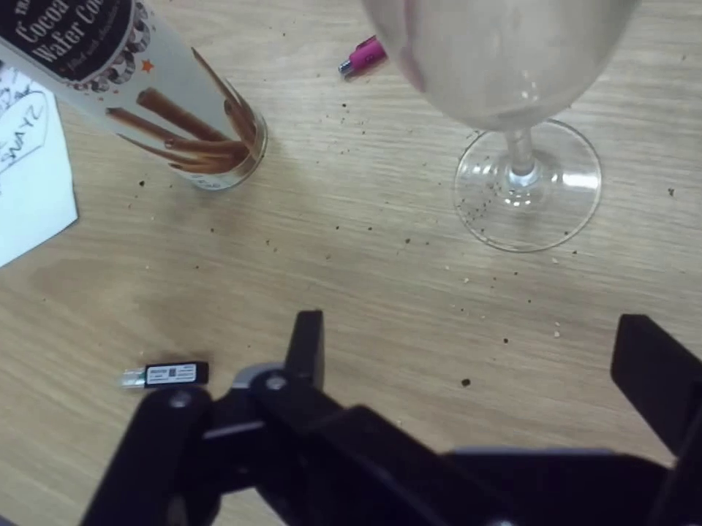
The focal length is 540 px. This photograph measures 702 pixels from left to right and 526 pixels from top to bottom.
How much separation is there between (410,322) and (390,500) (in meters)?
0.23

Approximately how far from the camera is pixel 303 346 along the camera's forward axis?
134mm

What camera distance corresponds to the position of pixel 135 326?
0.38m

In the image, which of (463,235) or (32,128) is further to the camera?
(32,128)

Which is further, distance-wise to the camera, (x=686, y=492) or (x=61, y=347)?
(x=61, y=347)

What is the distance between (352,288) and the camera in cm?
32.8

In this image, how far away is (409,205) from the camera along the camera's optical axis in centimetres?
32.8

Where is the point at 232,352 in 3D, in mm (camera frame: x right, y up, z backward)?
(-76, -58, -347)

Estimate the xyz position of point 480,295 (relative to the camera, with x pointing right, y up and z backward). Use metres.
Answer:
(0.073, -0.018, -0.300)

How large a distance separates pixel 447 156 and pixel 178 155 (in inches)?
6.50

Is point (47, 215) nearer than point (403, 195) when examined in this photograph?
No

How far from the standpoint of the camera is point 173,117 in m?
0.31

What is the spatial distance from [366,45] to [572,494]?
330mm

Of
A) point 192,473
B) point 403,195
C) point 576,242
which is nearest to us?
point 192,473

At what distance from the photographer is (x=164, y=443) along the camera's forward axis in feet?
0.31

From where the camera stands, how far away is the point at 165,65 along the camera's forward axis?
289 mm

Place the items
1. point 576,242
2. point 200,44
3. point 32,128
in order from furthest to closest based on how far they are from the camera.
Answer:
point 32,128
point 200,44
point 576,242

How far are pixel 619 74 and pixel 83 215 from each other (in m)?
0.39

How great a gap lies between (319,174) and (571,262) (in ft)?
0.55

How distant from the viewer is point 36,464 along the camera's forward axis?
1.257ft

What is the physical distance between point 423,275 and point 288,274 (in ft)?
0.29

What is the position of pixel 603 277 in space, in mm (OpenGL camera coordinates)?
(134, -8, -278)

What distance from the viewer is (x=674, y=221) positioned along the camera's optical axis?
0.27 metres
